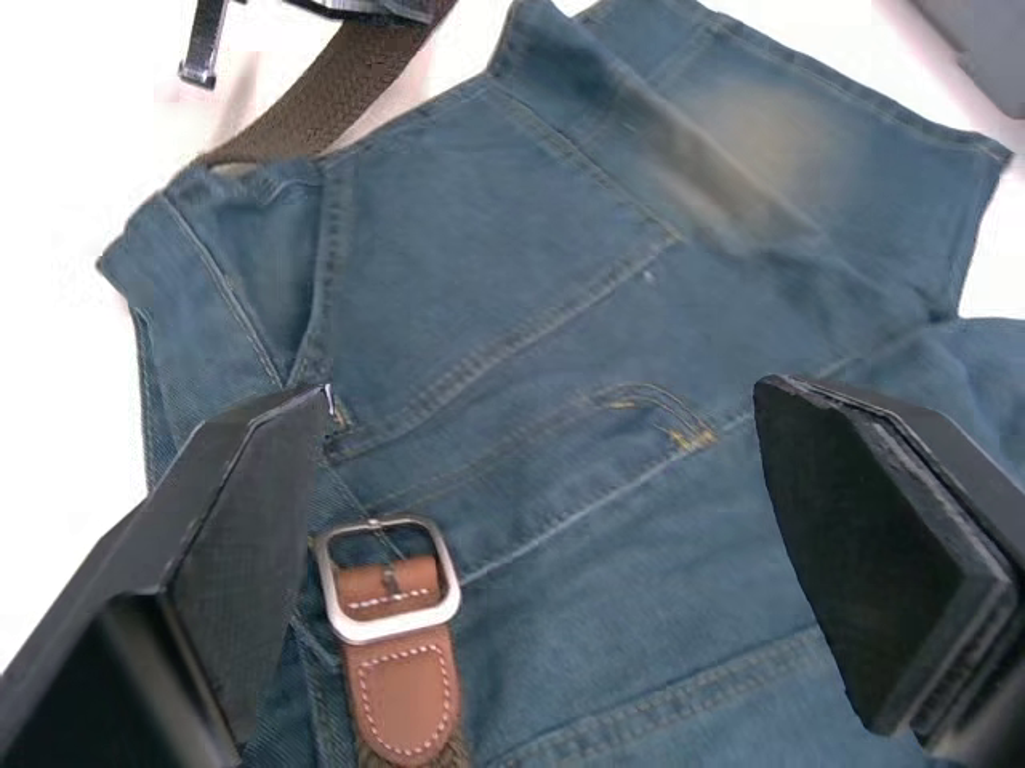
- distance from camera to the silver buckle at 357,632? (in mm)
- ~188 mm
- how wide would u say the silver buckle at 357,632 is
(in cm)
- ~4.3 cm
